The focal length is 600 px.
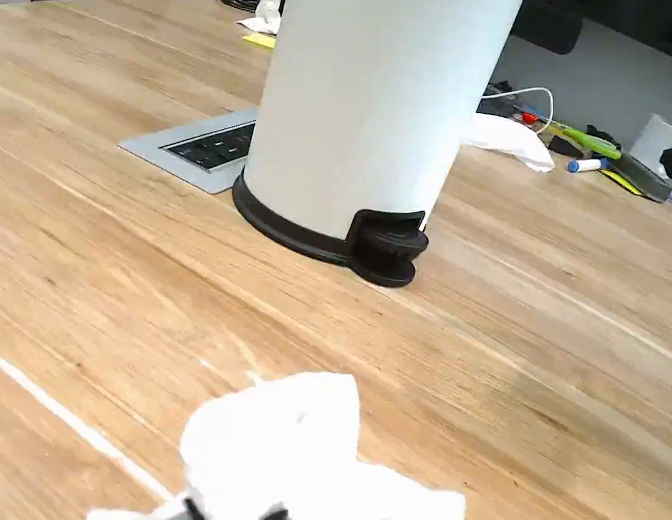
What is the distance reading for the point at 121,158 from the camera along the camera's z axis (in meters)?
0.544

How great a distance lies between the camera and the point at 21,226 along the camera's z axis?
1.328 ft

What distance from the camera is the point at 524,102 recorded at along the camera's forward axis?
130.3 cm

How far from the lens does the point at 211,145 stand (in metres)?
0.628

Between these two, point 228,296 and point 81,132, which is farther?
point 81,132

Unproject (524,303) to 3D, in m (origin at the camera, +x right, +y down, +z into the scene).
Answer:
(0.169, 0.036, 0.546)

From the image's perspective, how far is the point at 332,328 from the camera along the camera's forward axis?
1.379 feet

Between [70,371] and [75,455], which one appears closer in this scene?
[75,455]

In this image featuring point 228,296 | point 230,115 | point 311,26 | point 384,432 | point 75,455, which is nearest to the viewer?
point 75,455

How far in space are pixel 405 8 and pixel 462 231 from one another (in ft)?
0.919

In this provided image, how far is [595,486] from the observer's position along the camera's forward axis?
0.367 metres

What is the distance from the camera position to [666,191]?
1.012 metres

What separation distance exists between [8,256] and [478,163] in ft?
2.141

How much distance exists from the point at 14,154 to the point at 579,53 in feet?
3.636

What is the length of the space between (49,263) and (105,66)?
0.468 metres

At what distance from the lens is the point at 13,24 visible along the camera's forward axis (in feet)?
2.689

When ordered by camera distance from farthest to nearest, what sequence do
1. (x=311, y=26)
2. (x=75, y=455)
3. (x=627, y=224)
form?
(x=627, y=224)
(x=311, y=26)
(x=75, y=455)

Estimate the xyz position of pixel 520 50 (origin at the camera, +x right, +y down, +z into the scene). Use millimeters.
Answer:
(380, -430, 1285)

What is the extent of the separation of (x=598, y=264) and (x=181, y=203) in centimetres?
45.8

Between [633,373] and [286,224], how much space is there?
0.314 metres

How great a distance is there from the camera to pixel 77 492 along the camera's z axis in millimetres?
245

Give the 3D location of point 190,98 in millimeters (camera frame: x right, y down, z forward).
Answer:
(-175, -205, 743)

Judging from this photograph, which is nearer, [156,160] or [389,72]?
[389,72]
